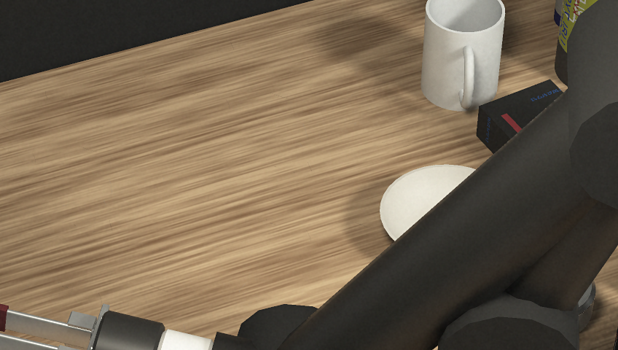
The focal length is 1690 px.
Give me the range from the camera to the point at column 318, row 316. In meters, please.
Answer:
1.29 meters
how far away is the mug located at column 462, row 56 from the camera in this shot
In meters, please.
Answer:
1.67 meters
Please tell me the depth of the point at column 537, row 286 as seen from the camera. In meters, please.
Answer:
1.20 meters
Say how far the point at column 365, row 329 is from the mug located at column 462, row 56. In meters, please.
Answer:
0.50 meters
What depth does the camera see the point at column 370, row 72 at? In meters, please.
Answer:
1.77 meters
